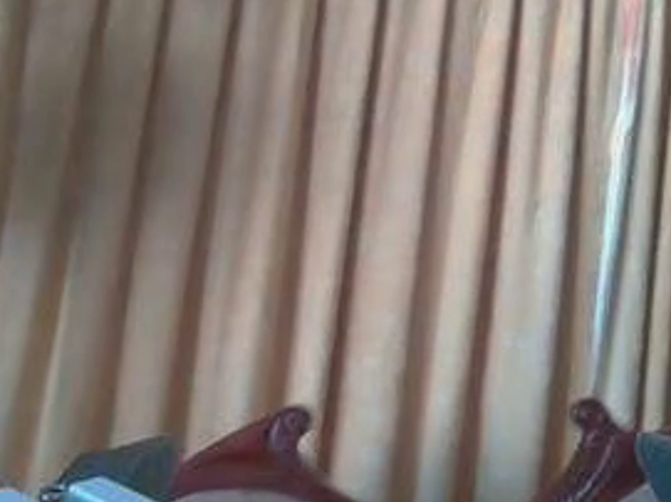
Report the depth value at the point at <25, 342>. Answer in metres.
Answer:
2.4
Give me the depth of the point at <283, 312>. Answer in metres.
Answer:
2.4
How much distance separates the camera from the point at <498, 409>? Answer in metres.
Answer:
2.4
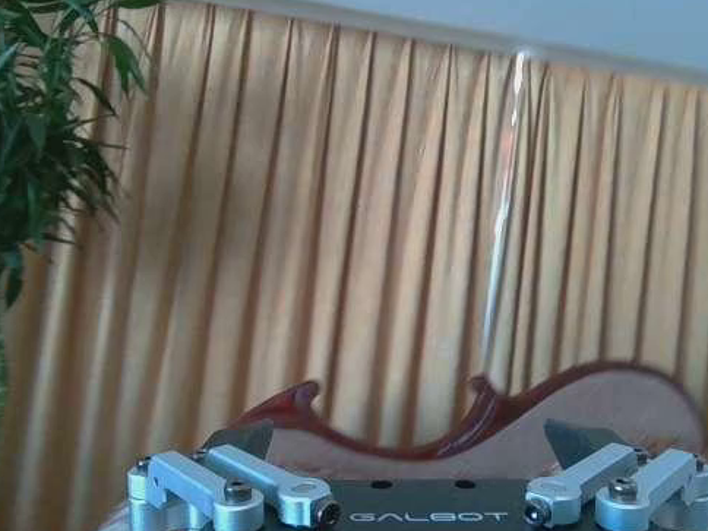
Report the depth value at the point at <132, 345>. Answer in metres.
Answer:
2.4
Give me the depth of the point at <38, 422>. Answer in metres.
Answer:
2.3
How much distance separates the camera from the point at <92, 256>? Answer in metres.
Answer:
2.4
